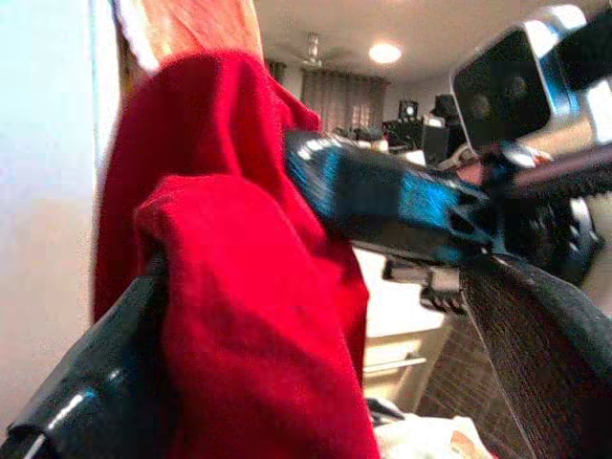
### Work out how far the spot at (478,61) is from the camera's viewpoint.
0.131 m

### Work out how far the spot at (209,195) is from the camera's viewpoint.
0.071 m

### Work out how far the spot at (583,350) is from the camera's viewpoint.
0.057 m

### Work out how far the spot at (166,246) is from the camera's viewpoint.
0.064 m

